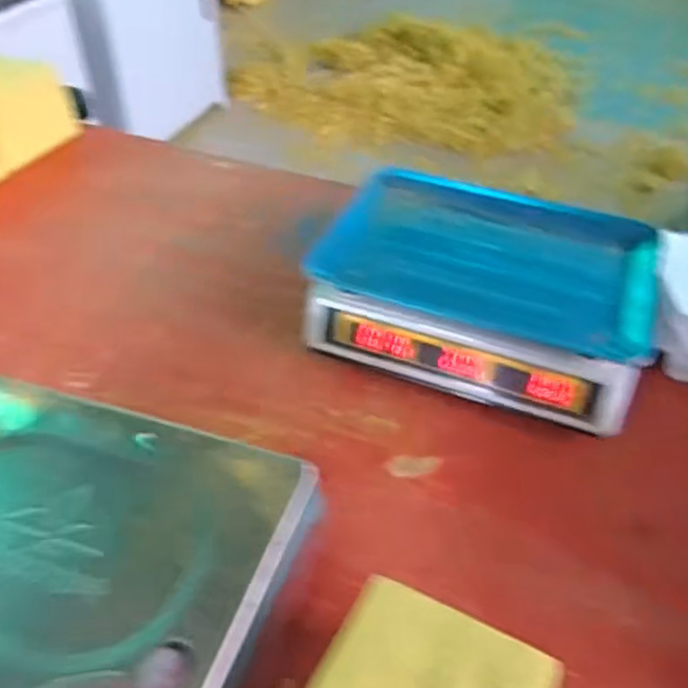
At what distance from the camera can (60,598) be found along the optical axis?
1.383 ft

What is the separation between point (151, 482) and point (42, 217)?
1.913ft

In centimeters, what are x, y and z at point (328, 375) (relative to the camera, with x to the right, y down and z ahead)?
(-1.6, 3.2, 68.6)

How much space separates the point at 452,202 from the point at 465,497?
333mm

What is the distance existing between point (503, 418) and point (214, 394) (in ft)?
0.959

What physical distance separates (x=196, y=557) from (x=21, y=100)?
0.802 metres

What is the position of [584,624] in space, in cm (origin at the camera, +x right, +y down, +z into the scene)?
(18.6, 21.7, 52.2)

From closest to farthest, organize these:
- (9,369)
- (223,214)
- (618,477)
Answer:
(618,477)
(9,369)
(223,214)

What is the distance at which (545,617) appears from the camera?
0.527 meters

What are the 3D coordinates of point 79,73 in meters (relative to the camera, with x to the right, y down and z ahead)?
(-0.883, -0.904, 2.254)

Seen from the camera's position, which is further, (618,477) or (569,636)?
(618,477)

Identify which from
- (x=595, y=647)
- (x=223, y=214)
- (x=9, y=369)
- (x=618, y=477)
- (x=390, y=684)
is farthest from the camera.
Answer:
(x=223, y=214)

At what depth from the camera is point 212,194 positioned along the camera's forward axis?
983 mm

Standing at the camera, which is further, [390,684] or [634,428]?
[634,428]

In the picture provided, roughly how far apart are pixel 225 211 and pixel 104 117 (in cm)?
174.6

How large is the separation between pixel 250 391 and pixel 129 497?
21.9cm

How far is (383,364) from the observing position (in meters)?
0.683

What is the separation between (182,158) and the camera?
1.050 metres

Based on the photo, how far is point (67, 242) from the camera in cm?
89.2

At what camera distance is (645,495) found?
608 millimetres

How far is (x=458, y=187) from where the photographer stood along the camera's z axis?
2.589ft

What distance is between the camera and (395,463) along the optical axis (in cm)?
62.3

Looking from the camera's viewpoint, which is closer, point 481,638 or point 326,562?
point 481,638
